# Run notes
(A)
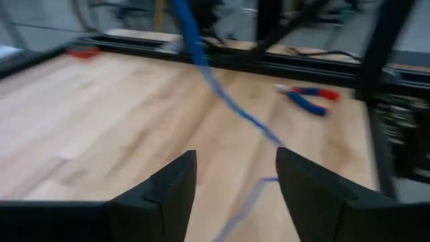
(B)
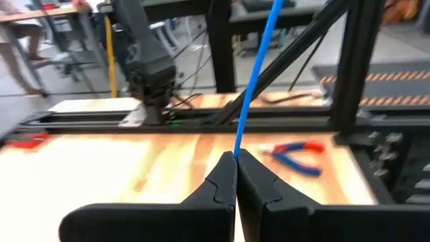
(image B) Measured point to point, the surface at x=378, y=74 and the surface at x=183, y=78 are 2.045 m apart.
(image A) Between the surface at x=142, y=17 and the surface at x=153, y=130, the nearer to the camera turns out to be the surface at x=153, y=130.
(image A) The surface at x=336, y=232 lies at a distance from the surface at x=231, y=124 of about 0.268 m.
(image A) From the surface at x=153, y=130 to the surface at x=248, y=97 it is 0.171 m.
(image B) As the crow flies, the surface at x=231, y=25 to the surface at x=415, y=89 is 1.935 m.
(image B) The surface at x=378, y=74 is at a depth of 2.106 m.
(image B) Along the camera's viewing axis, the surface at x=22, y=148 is 0.467 m out.
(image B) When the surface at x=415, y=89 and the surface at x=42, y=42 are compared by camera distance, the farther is the surface at x=42, y=42.
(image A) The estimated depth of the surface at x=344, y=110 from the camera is 0.346 m.
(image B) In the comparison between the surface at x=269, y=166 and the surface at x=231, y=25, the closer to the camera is the surface at x=269, y=166.
